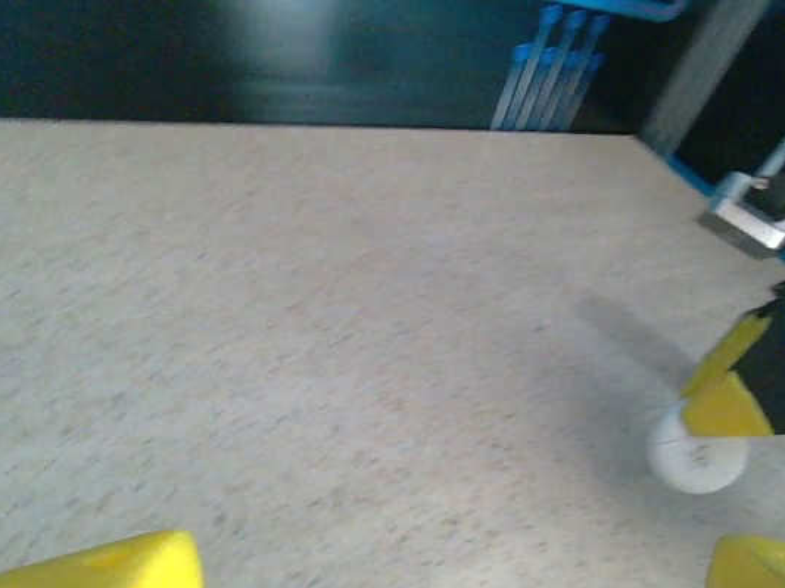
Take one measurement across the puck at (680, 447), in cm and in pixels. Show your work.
Real size ≈ 4.7 cm
Endpoints: (651, 431), (736, 478)
Apparent size = √((736 - 651)² + (478 - 431)²) = 97 px
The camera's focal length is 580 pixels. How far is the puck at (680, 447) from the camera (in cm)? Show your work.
Distance from the camera = focal length × real size / apparent size = 580 × 4.7 / 97 = 28.1 cm
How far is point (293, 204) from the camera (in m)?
0.440
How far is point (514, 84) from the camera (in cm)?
62.2
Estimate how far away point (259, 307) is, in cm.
35.5
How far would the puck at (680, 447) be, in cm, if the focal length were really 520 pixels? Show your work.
Distance from the camera = focal length × real size / apparent size = 520 × 4.7 / 97 = 25.2 cm
